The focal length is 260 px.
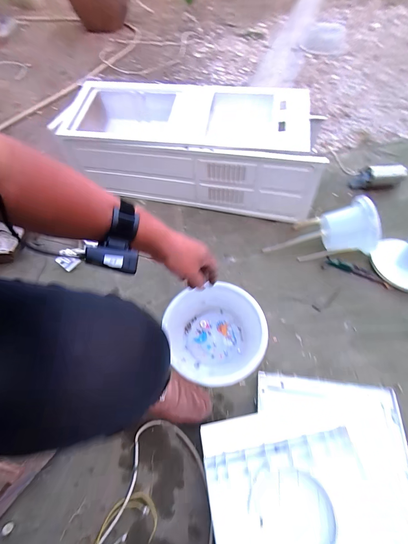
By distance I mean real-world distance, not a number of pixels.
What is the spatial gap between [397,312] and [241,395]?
18.73 inches

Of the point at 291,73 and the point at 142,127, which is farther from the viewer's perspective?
the point at 291,73

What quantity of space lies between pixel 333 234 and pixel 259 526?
2.296ft

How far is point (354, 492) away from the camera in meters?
0.48

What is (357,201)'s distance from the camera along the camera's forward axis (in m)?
0.73

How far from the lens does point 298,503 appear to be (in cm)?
46.8

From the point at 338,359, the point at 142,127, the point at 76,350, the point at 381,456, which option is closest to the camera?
the point at 76,350

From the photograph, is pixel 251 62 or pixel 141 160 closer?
pixel 141 160

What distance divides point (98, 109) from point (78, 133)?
241 mm

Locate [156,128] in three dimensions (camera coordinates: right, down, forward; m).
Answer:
(-0.196, -0.591, 1.063)

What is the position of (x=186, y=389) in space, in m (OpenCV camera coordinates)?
(-0.041, 0.267, 0.587)

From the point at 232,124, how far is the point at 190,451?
1145 millimetres

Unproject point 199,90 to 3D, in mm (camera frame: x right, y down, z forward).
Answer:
(-16, -640, 912)

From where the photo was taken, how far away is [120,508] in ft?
1.63

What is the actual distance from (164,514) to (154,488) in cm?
4.6

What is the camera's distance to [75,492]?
20.64 inches

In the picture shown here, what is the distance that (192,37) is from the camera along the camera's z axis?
188.6 cm

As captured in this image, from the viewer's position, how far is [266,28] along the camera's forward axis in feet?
5.50

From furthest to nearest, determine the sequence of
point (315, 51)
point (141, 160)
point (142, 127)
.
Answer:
point (315, 51) > point (142, 127) > point (141, 160)

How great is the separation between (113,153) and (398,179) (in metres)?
1.00

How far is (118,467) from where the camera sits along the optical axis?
0.54 metres

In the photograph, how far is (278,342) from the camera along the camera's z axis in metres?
0.68

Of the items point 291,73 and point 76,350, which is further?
point 291,73
